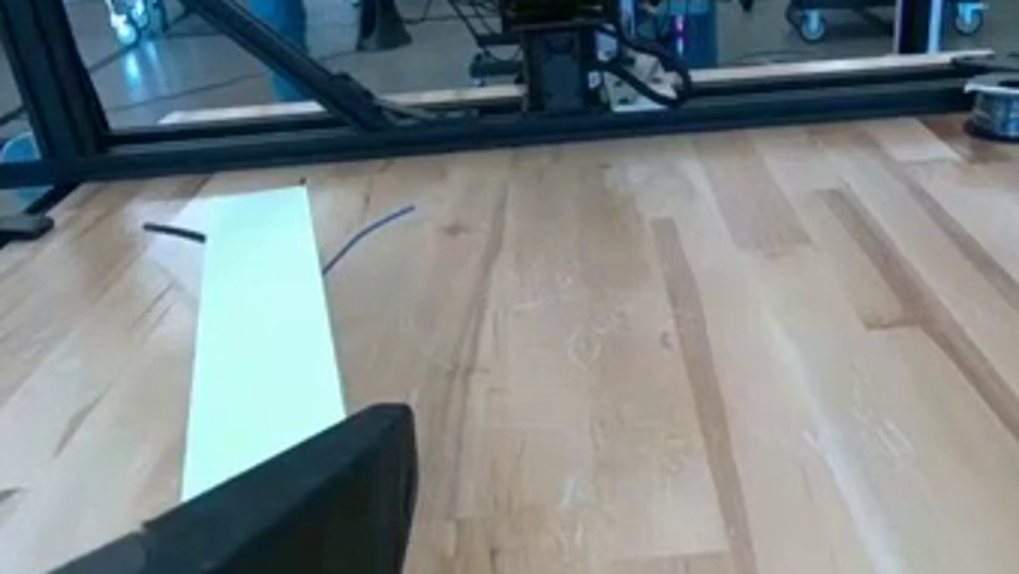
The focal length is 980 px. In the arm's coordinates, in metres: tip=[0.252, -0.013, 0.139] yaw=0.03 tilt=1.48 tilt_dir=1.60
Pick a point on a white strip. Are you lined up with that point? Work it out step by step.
White strip: pixel (269, 389)
Where the gripper would land if lowered vertically: below the picture
Error right in the picture ≈ -0.149 m
Error up in the picture ≈ 0.195 m
Picture right, in the arm's axes = (cos(yaw), sin(yaw)) = (cos(0.03), sin(0.03)) = (1.000, 0.030)
Picture up, in the arm's axes = (-sin(yaw), cos(yaw)) = (-0.030, 1.000)
Move = error right × picture right + error up × picture up = -0.149 × (1.000, 0.030) + 0.195 × (-0.030, 1.000) = (-0.155, 0.191) m
Goal = tip + move = (0.252, -0.013) + (-0.155, 0.191) = (0.097, 0.178) m
Length of the move = √((-0.155)² + 0.191²) = 0.246 m
Lined up (within 0.02 m)? 0.246 ≥ 0.02, so no
